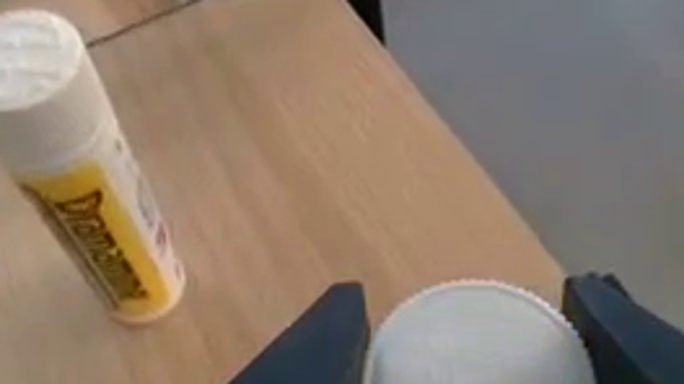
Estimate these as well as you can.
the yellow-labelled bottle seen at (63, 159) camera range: 121 mm
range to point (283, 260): 172 mm
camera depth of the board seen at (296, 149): 186 mm
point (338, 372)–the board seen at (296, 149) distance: 110 mm
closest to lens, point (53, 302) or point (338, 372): point (338, 372)
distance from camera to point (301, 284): 170 mm
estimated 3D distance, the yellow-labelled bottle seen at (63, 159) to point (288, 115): 76 mm
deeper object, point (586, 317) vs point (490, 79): point (490, 79)
